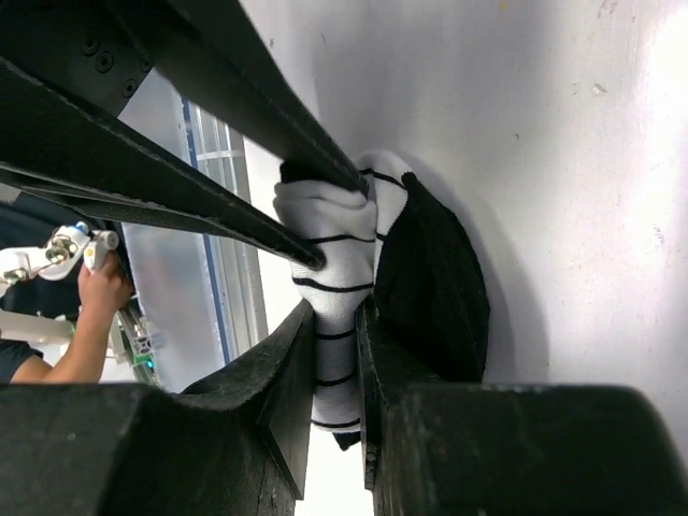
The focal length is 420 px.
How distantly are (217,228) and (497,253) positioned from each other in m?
0.07

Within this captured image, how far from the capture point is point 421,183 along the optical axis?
0.416 ft

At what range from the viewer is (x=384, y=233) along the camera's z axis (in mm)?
126

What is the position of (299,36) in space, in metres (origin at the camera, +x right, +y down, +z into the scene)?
(-0.021, -0.086, 0.164)

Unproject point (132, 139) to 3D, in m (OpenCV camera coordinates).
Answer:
(-0.044, -0.023, 0.083)

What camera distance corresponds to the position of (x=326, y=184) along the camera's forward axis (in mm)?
122

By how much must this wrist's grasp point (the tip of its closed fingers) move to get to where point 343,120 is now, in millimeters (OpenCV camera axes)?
(2, -67, 3)

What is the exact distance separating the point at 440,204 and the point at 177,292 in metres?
0.39

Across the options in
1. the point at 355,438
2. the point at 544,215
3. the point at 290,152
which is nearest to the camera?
the point at 544,215

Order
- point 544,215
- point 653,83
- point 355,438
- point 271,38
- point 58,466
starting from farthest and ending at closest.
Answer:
point 271,38 > point 355,438 > point 544,215 > point 653,83 > point 58,466

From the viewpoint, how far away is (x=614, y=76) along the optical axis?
8.0 cm

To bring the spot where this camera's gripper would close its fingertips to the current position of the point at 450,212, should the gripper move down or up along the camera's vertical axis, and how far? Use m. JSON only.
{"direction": "up", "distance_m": 0.030}

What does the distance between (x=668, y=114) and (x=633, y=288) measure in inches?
1.32

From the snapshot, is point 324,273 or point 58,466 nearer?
point 58,466

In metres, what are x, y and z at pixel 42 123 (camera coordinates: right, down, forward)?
(-0.054, -0.023, 0.073)

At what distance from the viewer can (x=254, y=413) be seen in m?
0.06

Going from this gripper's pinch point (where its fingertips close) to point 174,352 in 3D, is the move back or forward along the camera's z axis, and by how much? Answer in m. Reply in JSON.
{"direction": "forward", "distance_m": 0.396}

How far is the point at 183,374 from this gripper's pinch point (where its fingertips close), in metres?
0.46

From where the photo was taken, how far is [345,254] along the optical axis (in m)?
0.12

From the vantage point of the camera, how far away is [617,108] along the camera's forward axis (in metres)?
0.08

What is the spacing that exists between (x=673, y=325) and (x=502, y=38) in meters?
0.07

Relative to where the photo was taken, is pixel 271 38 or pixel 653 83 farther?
pixel 271 38

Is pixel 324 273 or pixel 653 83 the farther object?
pixel 324 273

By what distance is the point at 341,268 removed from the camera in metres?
0.12

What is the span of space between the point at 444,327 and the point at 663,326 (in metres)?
0.05

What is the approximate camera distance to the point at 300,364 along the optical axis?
10.7cm
